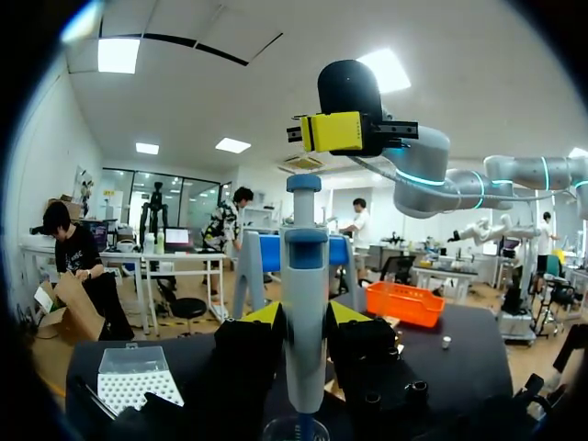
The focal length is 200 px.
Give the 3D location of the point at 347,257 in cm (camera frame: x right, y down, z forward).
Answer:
(11.7, 7.3, 50.4)

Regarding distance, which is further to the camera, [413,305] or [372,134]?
[413,305]

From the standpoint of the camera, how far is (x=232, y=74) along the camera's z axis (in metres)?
1.534

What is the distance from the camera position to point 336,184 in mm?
5759

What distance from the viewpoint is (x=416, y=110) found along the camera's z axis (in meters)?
1.830

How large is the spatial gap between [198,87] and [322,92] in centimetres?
254.0

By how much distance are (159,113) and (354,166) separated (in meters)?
4.174

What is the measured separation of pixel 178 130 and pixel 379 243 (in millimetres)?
5058

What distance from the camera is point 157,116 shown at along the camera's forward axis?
204.6 centimetres

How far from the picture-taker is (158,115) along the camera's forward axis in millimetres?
2024

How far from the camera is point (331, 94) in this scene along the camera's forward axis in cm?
16.3

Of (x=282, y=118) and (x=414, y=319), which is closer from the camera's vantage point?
(x=414, y=319)

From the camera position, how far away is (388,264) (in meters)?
1.766

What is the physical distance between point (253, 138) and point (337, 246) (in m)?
3.360

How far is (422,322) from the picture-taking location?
494mm

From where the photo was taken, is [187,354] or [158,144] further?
[158,144]

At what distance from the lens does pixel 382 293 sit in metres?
0.580

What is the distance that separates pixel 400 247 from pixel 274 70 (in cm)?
430.1

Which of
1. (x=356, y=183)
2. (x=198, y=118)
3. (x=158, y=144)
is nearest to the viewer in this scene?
(x=198, y=118)

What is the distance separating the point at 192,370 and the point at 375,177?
16.996 feet

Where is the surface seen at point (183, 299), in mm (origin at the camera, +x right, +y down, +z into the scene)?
(-988, 575, 1311)

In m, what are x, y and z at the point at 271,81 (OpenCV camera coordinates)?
(-0.360, -1.672, 1.703)

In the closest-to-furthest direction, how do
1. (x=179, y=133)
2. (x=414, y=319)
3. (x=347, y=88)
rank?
(x=347, y=88)
(x=414, y=319)
(x=179, y=133)
